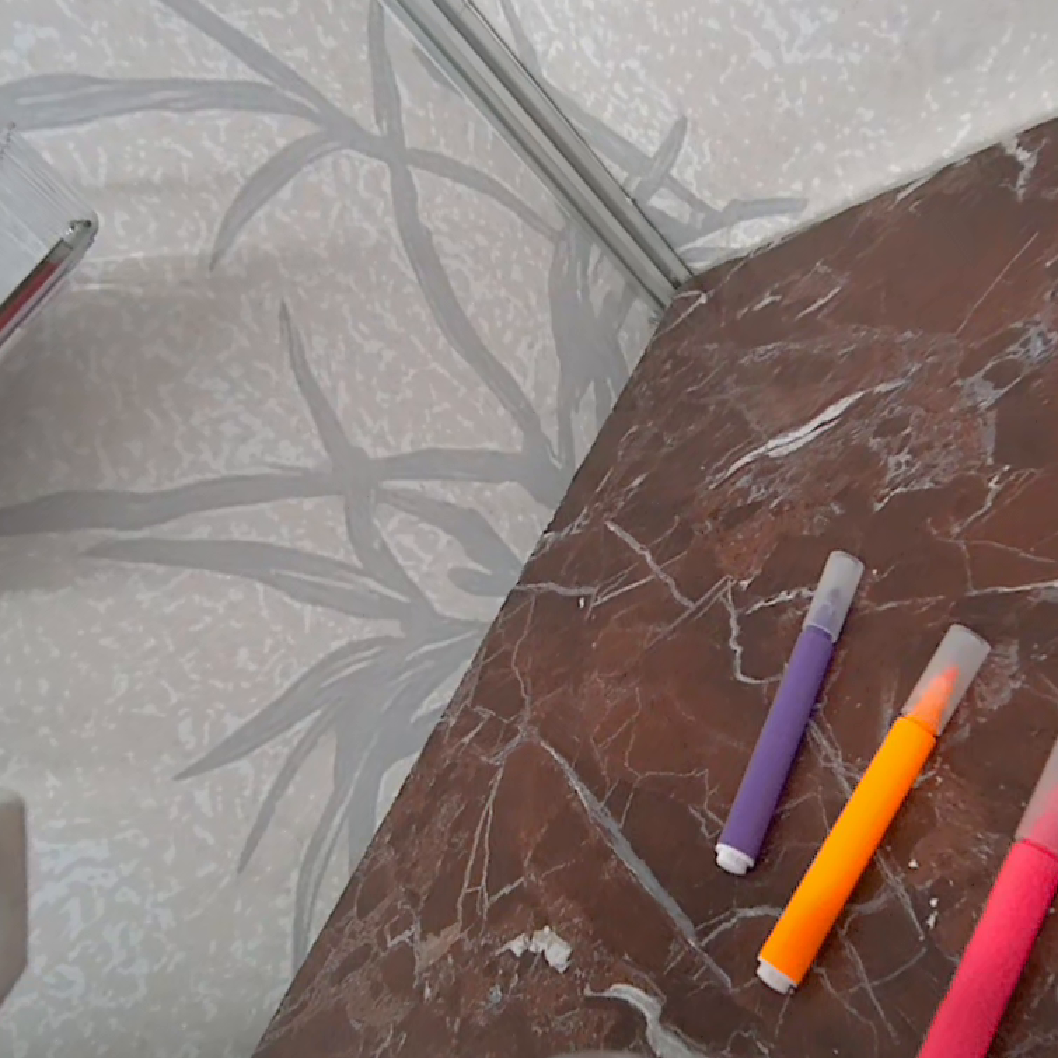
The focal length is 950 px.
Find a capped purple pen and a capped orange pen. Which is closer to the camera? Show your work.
Capped purple pen: at (788, 720), depth ≈ 38.1 cm
Capped orange pen: at (868, 816), depth ≈ 32.6 cm
Depths: 32.6 < 38.1
Closer: capped orange pen
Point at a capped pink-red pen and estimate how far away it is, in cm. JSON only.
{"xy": [988, 984], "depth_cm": 26.5}
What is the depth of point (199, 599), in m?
0.617
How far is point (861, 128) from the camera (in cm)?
60.6
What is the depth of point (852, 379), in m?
0.499
